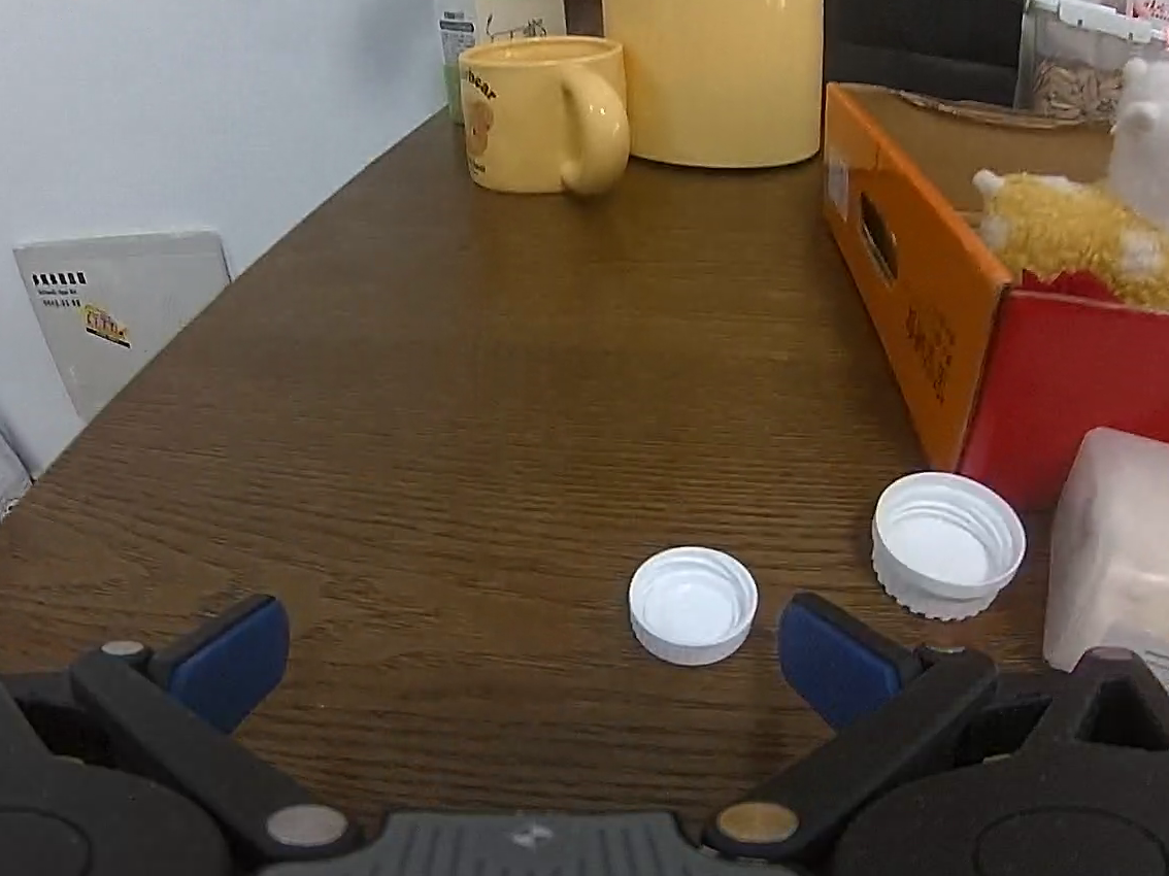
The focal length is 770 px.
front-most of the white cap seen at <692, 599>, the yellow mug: the white cap
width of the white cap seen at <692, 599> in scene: 3 cm
